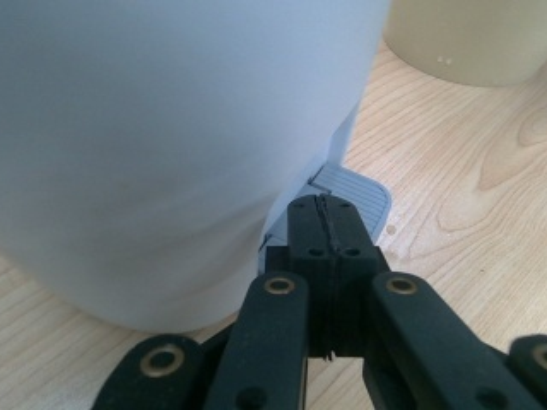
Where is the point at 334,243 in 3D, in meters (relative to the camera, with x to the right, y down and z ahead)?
(0.013, 0.008, 0.081)

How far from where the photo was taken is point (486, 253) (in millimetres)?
190

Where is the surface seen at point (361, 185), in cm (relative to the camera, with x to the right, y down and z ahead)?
(4.2, -0.9, 17.4)

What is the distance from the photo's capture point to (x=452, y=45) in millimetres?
264

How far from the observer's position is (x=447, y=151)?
0.234 m

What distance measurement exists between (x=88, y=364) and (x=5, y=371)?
0.032 meters

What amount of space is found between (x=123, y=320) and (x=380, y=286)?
0.116 metres

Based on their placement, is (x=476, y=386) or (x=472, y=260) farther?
(x=472, y=260)

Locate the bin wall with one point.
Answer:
[132, 128]

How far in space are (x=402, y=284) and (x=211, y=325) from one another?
0.111 metres

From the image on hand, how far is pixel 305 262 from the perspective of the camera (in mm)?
77

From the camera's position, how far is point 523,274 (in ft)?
0.603

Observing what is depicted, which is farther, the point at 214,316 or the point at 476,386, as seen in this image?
the point at 214,316

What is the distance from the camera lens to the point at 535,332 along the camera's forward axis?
166 mm

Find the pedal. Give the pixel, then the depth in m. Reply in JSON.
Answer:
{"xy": [363, 193], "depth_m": 0.172}

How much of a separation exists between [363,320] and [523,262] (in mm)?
156

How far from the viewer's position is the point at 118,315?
0.474 feet

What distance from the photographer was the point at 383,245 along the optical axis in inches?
7.48

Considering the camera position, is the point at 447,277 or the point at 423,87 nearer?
the point at 447,277
